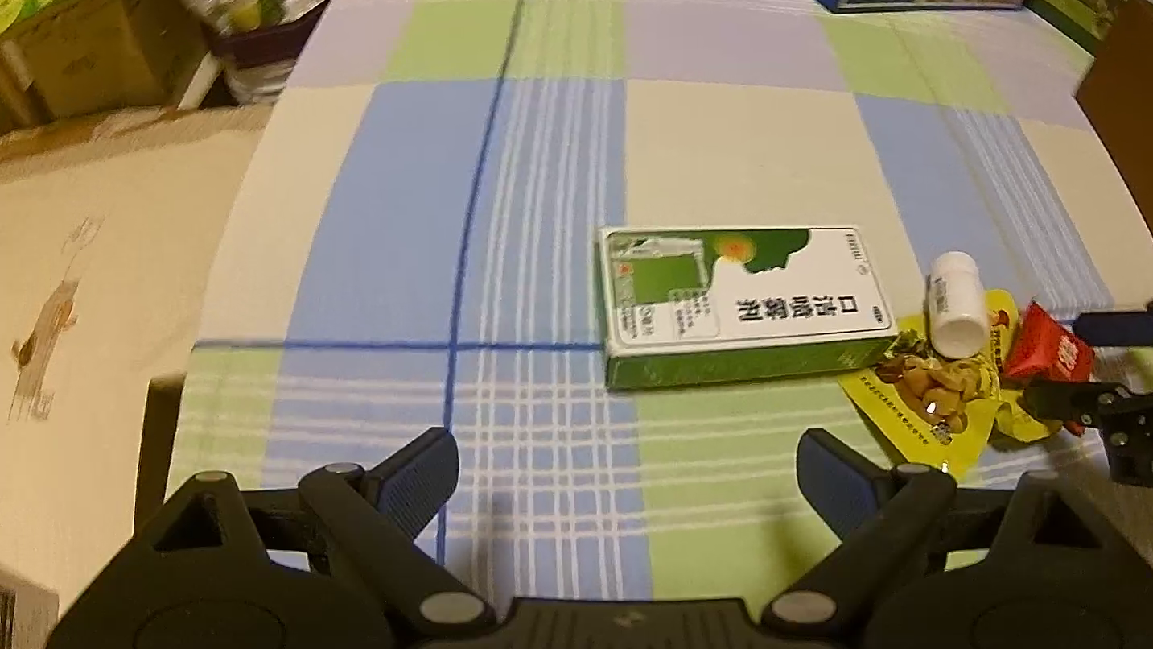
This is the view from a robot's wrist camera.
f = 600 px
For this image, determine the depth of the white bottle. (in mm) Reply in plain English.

The image puts the white bottle at a depth of 230 mm.

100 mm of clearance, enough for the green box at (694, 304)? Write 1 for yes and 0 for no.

1

